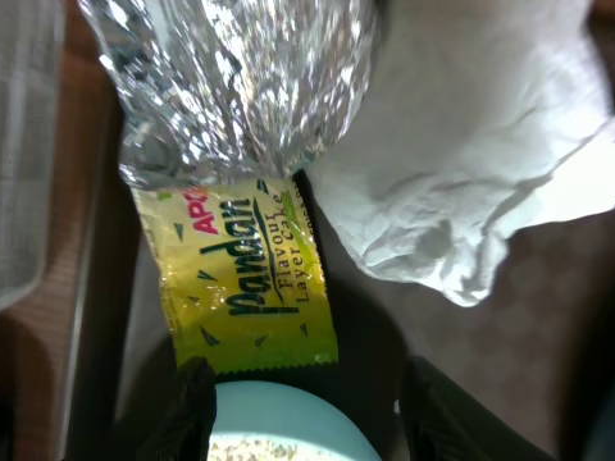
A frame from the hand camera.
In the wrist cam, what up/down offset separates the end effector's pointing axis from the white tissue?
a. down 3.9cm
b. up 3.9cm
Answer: b
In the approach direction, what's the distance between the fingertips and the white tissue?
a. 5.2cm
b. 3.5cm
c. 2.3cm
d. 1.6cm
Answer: a
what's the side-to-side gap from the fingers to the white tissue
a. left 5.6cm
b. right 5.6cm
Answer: b
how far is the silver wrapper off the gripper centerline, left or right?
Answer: Left 0.9cm.
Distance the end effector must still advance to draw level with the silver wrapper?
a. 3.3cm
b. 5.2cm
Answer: a
